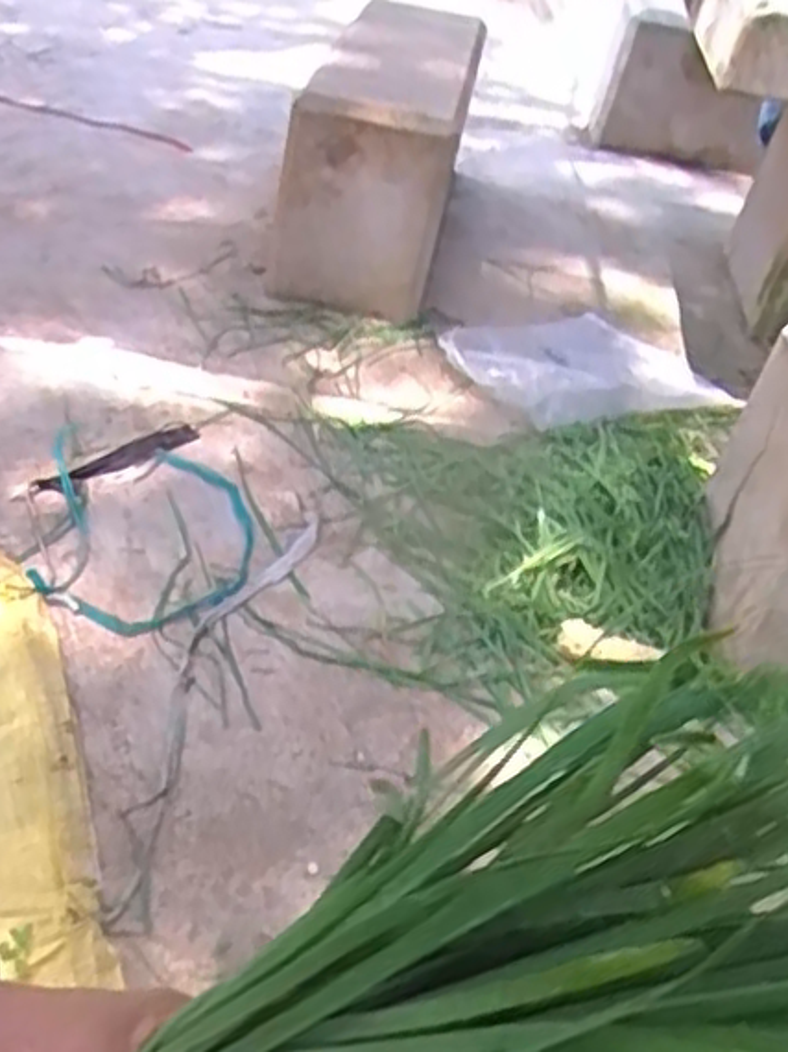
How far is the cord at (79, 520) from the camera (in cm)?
127.7
